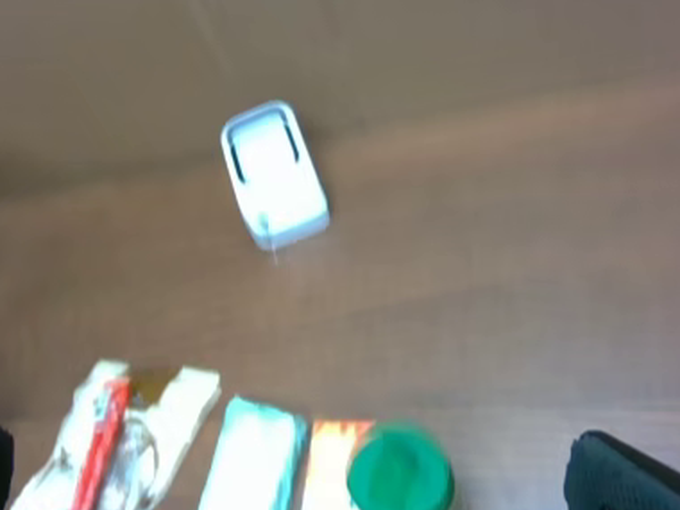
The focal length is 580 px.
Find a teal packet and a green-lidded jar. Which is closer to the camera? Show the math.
Teal packet: pixel (244, 507), depth: about 44.4 cm
Green-lidded jar: pixel (401, 480), depth: about 35.7 cm
Compare the depths: 35.7 < 44.4
Answer: green-lidded jar
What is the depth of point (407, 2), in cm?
59.6
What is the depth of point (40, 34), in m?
0.707
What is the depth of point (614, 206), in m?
0.525
